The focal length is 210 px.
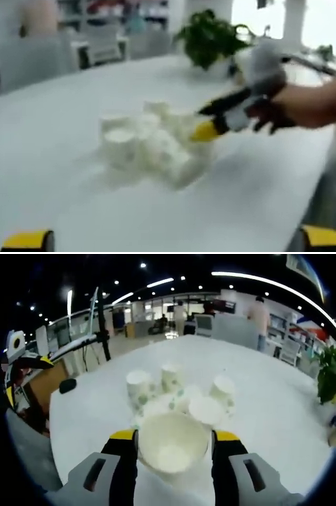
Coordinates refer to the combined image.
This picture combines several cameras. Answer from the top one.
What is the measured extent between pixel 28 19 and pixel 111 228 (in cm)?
247.8

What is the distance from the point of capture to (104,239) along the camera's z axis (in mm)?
250

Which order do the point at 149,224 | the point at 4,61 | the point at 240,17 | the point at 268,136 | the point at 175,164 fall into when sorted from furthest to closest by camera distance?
the point at 240,17, the point at 4,61, the point at 268,136, the point at 175,164, the point at 149,224

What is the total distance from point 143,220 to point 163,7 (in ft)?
20.19

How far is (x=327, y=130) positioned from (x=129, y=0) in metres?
5.57

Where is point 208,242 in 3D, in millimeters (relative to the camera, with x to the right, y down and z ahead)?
(54, 154, 249)

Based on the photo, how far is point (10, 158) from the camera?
0.40 metres

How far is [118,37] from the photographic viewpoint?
9.351 feet

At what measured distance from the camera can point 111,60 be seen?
2888mm

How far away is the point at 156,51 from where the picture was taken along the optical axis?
130.87 inches

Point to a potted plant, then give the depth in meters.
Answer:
(210, 43), 0.824 meters

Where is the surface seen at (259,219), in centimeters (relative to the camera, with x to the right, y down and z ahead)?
(13.9, 13.9, 27.9)

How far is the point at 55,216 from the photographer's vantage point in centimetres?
27.5

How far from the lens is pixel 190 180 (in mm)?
357

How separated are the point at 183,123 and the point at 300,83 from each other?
1000 mm

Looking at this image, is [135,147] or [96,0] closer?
[135,147]

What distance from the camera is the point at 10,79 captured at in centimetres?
88.2

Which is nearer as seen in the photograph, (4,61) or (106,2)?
(4,61)
